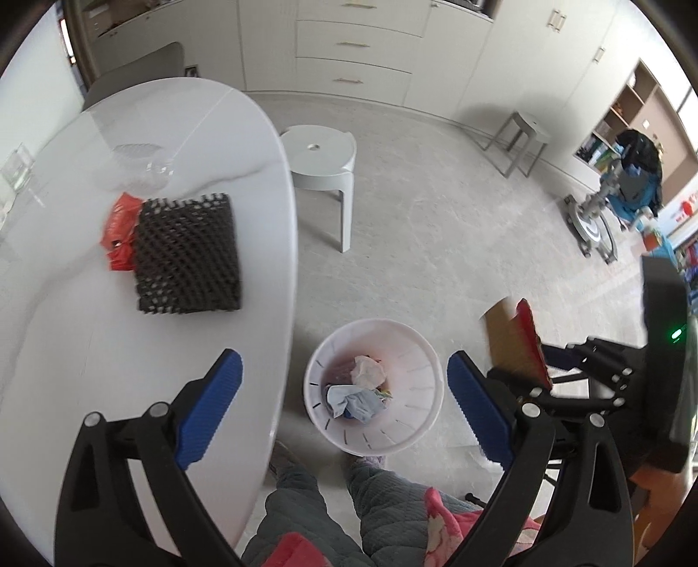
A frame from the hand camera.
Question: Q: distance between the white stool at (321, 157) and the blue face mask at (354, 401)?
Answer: 70.4 centimeters

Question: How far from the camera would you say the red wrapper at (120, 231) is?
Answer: 24.6 centimeters

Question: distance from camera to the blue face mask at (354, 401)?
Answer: 61.1 centimeters

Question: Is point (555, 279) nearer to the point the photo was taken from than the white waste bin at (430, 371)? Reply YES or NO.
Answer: NO

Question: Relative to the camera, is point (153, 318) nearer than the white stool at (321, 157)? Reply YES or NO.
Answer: YES

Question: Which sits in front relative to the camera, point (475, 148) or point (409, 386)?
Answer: point (409, 386)

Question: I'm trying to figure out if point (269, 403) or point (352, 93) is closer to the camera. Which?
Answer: point (269, 403)

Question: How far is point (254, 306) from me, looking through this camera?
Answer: 24.6 centimeters

